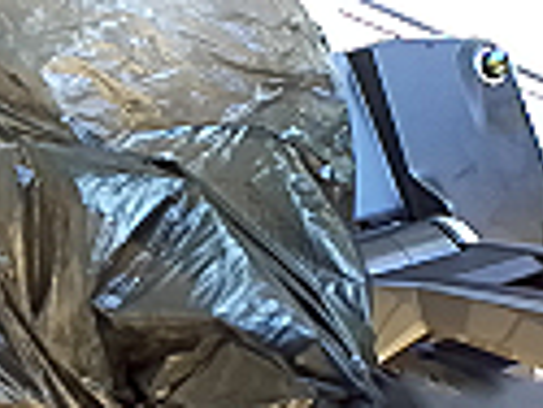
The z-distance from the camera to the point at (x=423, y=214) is 50.0 cm.
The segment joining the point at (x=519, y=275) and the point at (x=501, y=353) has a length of 7.7 cm.
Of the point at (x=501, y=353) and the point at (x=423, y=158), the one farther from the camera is the point at (x=423, y=158).
